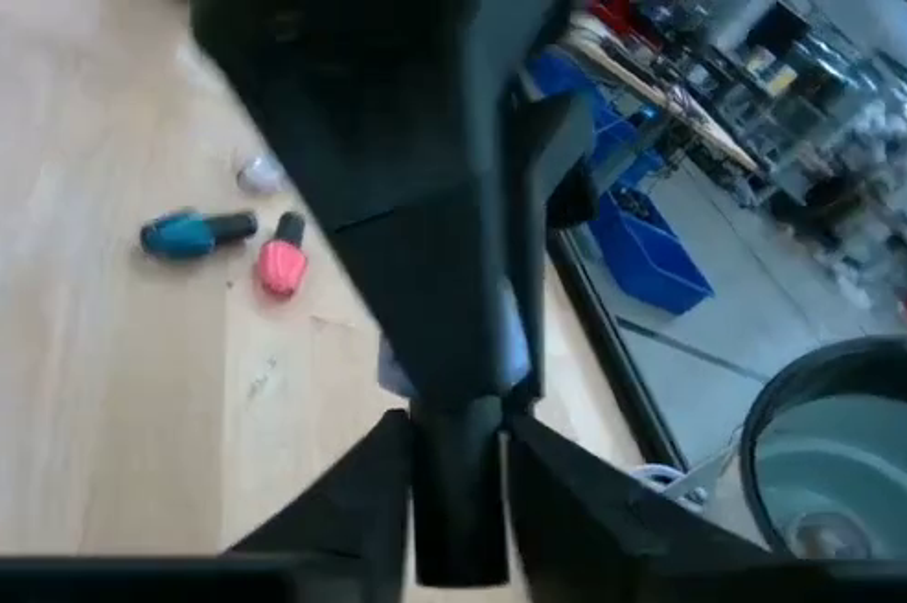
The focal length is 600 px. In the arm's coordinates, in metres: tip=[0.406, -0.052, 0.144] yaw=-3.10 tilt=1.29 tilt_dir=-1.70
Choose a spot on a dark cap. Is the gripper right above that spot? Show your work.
Dark cap: at (460, 497)
Spot straight below the gripper: (453, 436)
Error right in the image ≈ -0.002 m
Error up in the image ≈ -0.015 m
Image right, in the arm's axes = (cos(yaw), sin(yaw)) = (cos(-3.10), sin(-3.10)) = (-0.999, -0.042)
Image up, in the arm's axes = (-sin(yaw), cos(yaw)) = (0.042, -0.999)
Move = error right * image right + error up * image up = -0.002 * (-0.999, -0.042) + (-0.015) * (0.042, -0.999) = (0.001, 0.015) m
Goal = tip + move = (0.406, -0.052) + (0.001, 0.015) = (0.407, -0.037) m
Distance to move = sqrt(0.001^2 + 0.015^2) = 0.015 m
Lined up (within 0.02 m)? 0.015 < 0.02, so yes
